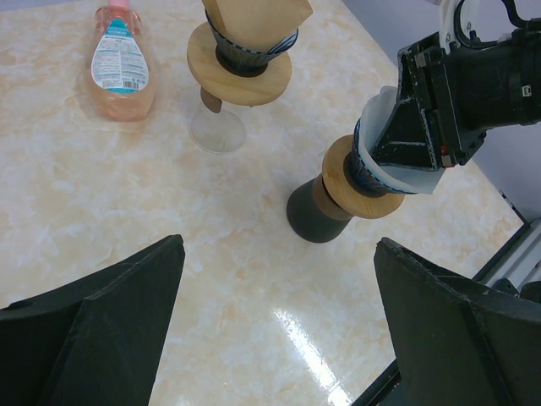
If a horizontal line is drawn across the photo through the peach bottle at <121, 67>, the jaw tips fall below it.
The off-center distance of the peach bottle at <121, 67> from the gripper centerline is 20.4 cm to the left.
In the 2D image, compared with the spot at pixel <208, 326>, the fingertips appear higher.
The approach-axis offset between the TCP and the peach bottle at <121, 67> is 32.7 cm.
